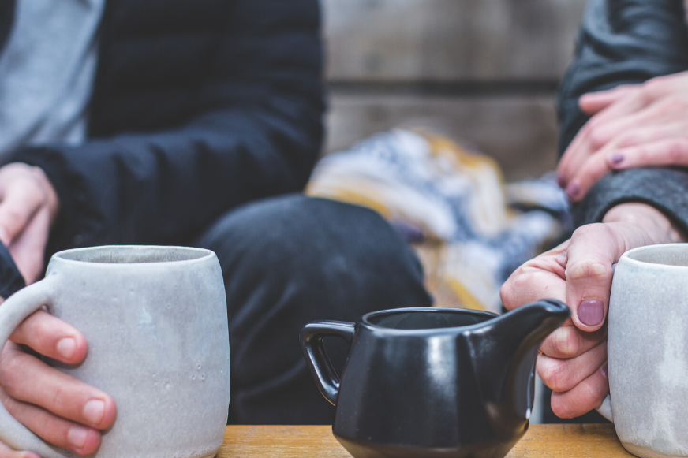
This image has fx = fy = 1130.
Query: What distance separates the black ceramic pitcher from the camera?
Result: 0.498 m
